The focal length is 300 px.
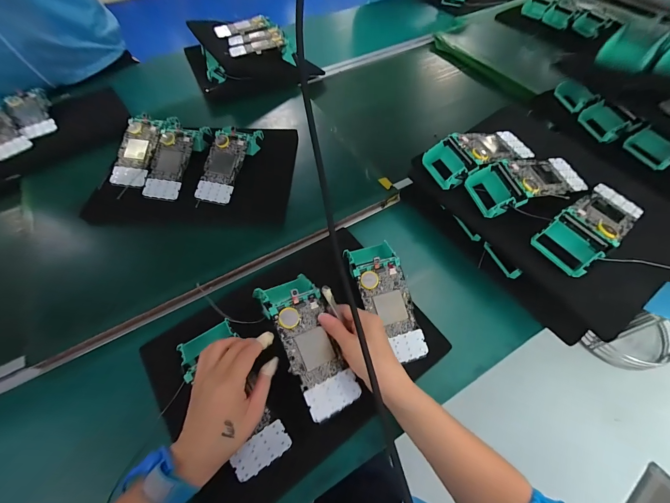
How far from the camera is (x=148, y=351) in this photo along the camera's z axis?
413mm

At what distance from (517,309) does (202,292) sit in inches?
18.38

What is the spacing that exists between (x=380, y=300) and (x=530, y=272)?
8.84 inches

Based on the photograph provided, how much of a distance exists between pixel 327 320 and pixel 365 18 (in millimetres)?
1214

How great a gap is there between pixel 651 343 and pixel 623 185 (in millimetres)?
1182

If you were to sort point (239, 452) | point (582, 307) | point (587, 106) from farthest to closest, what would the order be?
1. point (587, 106)
2. point (582, 307)
3. point (239, 452)

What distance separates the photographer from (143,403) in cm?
52.7

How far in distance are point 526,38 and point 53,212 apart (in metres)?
1.281

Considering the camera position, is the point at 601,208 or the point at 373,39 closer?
the point at 601,208

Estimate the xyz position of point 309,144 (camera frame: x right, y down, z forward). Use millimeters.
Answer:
(-53, -225, 637)

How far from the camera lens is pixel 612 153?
1.756 ft

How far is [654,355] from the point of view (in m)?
1.177

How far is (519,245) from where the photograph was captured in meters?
0.443

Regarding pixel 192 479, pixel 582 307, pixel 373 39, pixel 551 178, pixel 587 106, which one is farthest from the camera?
pixel 373 39

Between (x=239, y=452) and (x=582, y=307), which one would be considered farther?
(x=582, y=307)

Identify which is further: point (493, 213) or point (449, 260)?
point (449, 260)

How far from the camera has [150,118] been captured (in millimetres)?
586

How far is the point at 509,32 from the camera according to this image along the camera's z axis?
0.919 metres

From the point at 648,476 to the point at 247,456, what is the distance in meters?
1.347

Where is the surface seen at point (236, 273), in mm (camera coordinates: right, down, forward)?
(-151, 34, 468)

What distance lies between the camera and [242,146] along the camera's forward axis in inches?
21.75

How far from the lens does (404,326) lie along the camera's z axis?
40.9 centimetres

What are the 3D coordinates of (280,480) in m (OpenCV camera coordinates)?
(-0.062, 0.257, 0.339)
